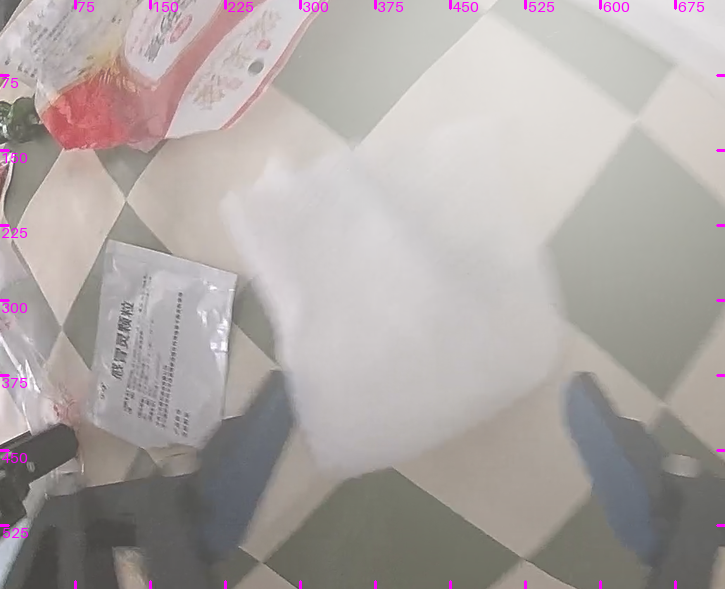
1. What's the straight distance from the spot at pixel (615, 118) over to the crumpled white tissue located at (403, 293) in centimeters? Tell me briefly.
Around 9.4 cm, point to point.
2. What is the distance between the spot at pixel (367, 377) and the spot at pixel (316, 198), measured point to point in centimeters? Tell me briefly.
Just about 6.0 cm.
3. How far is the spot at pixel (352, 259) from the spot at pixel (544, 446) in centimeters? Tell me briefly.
~8.8 cm
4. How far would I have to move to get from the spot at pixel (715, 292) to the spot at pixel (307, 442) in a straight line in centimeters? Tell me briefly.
Close to 15.4 cm.
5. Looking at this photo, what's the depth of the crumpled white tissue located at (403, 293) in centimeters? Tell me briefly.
That's 12.9 cm.
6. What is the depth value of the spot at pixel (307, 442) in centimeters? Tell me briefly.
The depth is 14.9 cm.
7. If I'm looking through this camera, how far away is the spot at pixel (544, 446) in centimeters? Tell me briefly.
It's roughly 13.0 cm from the lens.
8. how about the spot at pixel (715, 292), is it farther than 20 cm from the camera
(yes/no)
no
